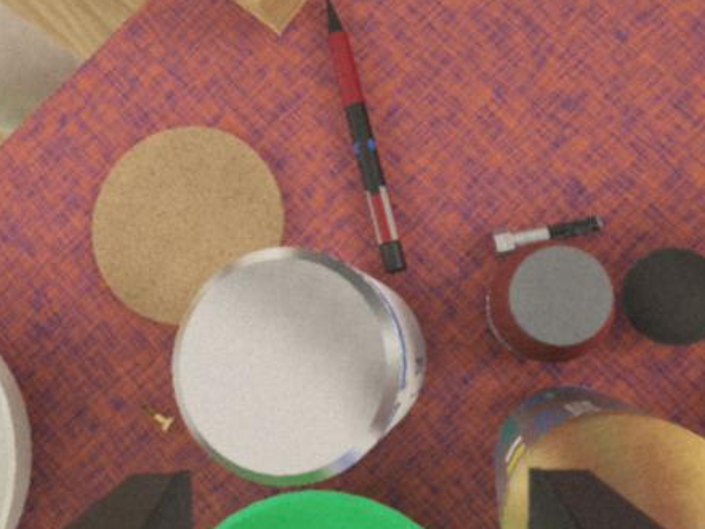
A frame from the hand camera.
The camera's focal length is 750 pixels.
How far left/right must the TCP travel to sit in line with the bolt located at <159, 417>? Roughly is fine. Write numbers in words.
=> left by nine centimetres
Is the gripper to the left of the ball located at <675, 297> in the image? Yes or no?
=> yes
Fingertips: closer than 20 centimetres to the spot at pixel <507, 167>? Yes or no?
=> no
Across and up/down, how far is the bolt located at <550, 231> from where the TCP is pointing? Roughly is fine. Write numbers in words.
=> right by eight centimetres / up by three centimetres
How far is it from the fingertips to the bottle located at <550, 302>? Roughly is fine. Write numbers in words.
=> thirteen centimetres
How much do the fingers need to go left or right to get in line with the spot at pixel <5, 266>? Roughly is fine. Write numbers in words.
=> left by eighteen centimetres
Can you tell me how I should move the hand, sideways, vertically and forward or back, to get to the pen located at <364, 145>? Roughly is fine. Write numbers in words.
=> right by zero centimetres / up by six centimetres / forward by twenty-three centimetres
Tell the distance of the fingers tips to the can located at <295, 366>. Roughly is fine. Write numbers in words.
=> twelve centimetres
